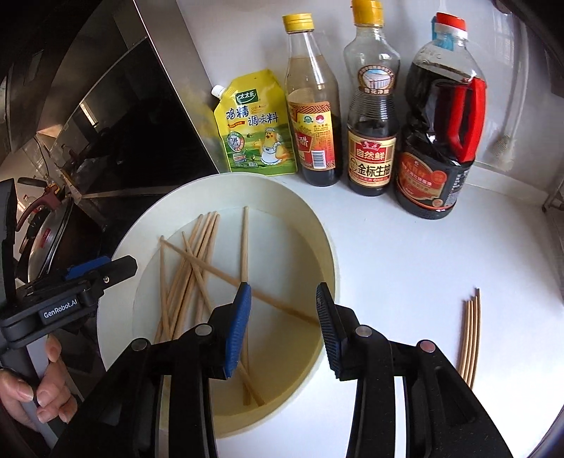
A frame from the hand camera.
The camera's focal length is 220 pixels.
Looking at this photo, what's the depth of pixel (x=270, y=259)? 242 millimetres.
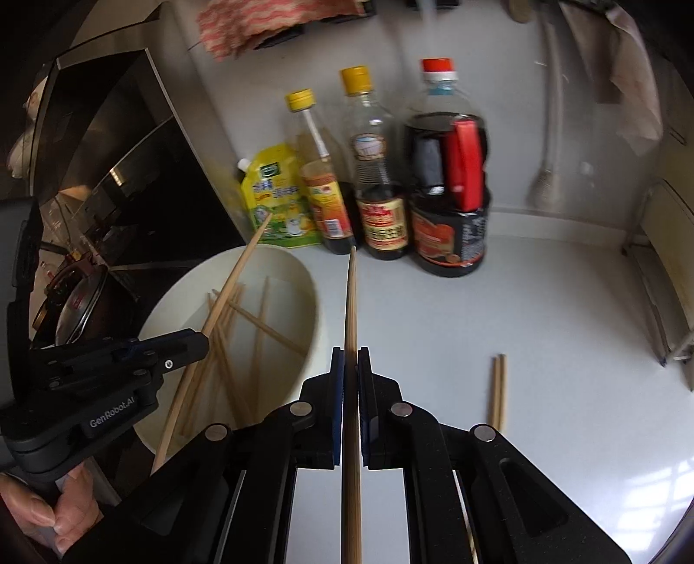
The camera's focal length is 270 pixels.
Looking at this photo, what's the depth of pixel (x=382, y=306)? 332 millimetres.
